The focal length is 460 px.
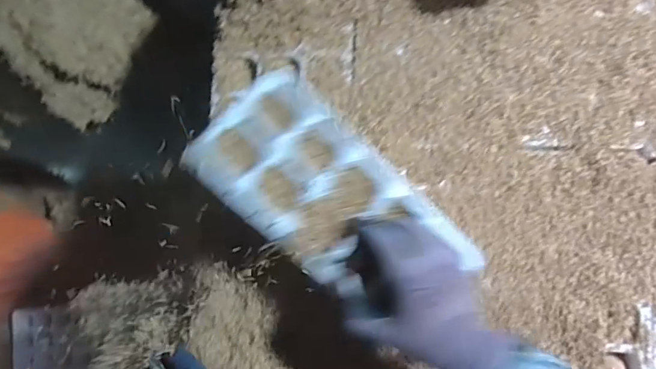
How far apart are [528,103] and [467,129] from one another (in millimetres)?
84

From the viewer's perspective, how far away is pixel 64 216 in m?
1.167

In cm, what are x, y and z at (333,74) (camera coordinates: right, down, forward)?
(0.7, -14.1, 58.3)

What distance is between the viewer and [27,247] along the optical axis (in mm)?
1176

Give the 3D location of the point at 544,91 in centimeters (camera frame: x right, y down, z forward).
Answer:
(27.2, -11.7, 57.3)

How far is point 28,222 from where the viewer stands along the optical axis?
117.3 centimetres

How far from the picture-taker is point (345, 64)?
592mm

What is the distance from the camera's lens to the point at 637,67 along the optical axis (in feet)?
1.881

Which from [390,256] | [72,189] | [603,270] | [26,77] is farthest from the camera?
[72,189]

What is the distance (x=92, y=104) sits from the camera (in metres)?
0.856

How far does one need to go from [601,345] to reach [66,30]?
0.896 metres

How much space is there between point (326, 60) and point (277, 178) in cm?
21.3

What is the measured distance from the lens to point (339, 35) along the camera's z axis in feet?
1.919

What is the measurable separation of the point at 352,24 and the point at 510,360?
0.434m

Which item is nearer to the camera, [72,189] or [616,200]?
[616,200]

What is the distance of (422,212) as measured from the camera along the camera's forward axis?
463 millimetres

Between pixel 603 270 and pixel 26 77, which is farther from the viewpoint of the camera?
pixel 26 77

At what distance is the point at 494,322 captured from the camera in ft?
1.769

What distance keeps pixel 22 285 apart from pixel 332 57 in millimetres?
1080

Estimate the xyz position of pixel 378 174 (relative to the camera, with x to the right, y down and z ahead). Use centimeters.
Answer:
(5.1, -1.0, 46.1)

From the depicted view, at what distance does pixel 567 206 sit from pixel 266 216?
1.201ft

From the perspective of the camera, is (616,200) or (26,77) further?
(26,77)

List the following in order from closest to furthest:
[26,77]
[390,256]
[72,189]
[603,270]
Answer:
[390,256], [603,270], [26,77], [72,189]
